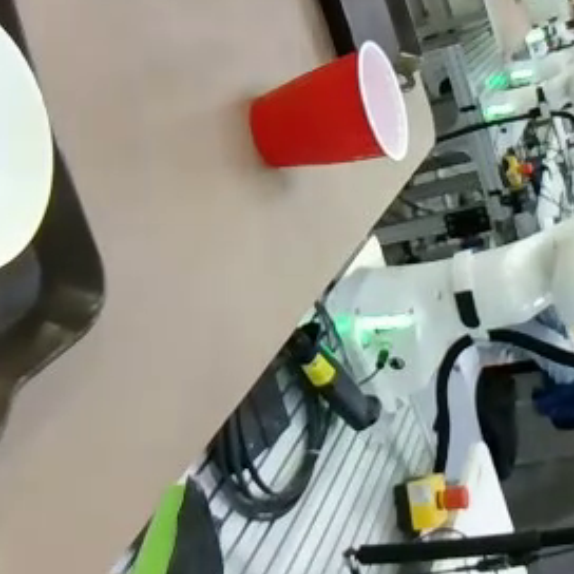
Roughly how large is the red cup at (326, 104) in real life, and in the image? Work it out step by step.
Physical span ≈ 13.0 cm
Endpoints: (251, 109), (403, 99)
Span in the image = √((403 − 251)² + (109 − 99)²) = 152 px
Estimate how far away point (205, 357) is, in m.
0.516
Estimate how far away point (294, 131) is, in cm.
61.9
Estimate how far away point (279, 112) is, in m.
0.623
